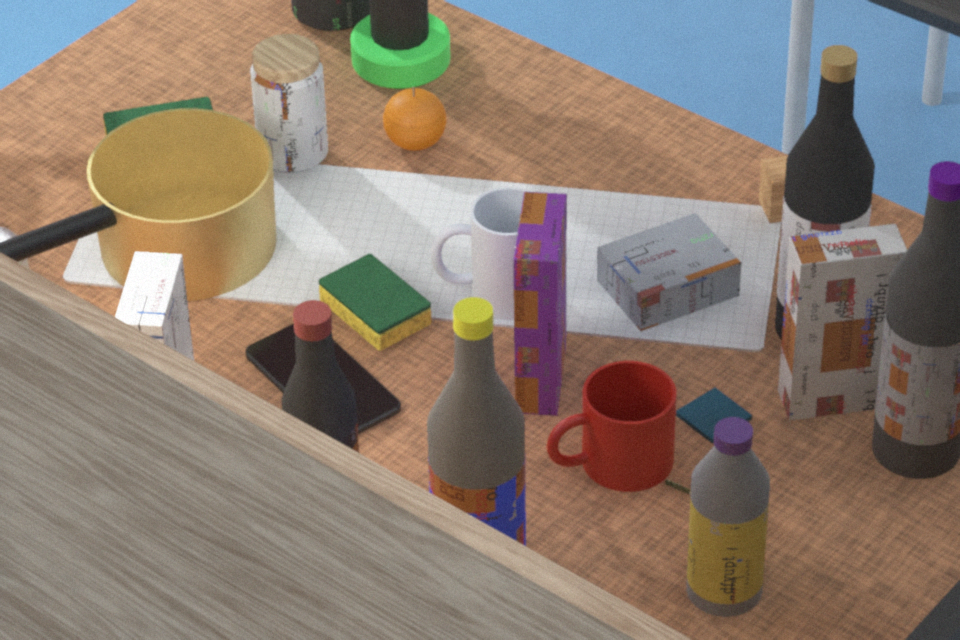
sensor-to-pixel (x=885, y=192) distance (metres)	3.81
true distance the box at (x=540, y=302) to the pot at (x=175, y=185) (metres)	0.48
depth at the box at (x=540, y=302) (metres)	2.35
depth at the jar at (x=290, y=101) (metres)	2.63
